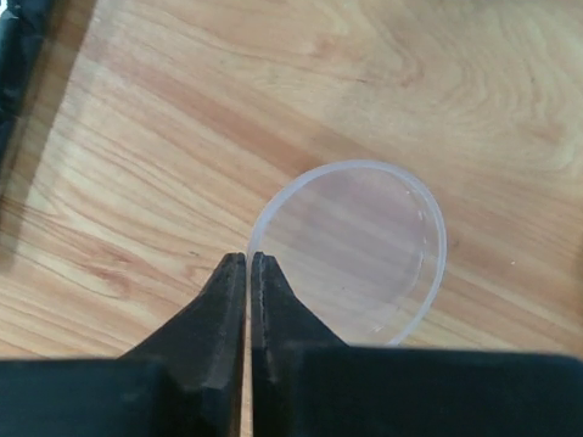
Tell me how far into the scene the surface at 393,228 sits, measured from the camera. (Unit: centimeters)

17.8 cm

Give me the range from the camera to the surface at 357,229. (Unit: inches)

7.0 in

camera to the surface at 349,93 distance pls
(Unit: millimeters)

163 mm

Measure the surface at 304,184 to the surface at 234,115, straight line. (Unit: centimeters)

3.2 cm

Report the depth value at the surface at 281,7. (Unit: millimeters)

154 mm

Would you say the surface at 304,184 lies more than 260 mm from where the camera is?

nope

